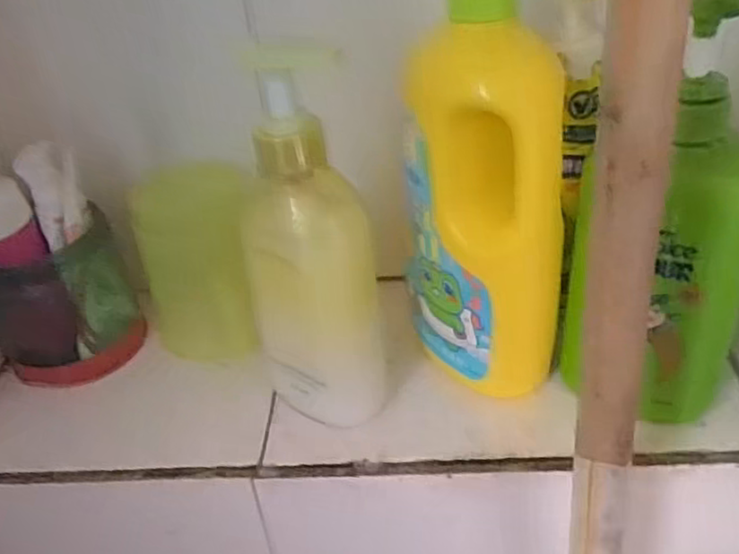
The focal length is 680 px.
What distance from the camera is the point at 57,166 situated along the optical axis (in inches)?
16.97

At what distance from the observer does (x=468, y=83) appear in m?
0.33

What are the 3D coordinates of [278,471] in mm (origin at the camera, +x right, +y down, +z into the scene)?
(-53, 113, 395)

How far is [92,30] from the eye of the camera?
1.685 ft

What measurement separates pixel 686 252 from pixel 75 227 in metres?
0.36

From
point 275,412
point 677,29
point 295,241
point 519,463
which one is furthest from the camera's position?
point 275,412

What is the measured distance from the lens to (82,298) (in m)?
0.46

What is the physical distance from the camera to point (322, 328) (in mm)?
370

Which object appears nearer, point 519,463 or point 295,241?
point 295,241

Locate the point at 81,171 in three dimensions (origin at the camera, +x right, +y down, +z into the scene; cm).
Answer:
(-18.6, -6.8, 43.9)

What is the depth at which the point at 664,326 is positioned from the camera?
35.6 cm

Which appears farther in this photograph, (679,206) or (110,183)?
(110,183)

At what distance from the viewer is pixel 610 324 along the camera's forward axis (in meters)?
0.26

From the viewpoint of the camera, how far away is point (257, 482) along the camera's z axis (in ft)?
1.30

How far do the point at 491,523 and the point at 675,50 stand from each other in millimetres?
304

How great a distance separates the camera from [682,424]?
397mm

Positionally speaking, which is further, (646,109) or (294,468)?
(294,468)

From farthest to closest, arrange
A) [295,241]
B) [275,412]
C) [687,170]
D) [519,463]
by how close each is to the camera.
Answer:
[275,412] > [519,463] > [295,241] > [687,170]

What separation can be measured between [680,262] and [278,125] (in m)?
0.21

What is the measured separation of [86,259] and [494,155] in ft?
0.92

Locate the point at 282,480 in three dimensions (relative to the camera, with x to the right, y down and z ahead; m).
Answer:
(-0.051, 0.118, 0.392)

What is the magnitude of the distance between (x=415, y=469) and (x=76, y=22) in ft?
1.32

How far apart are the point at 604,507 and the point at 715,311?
0.13 metres
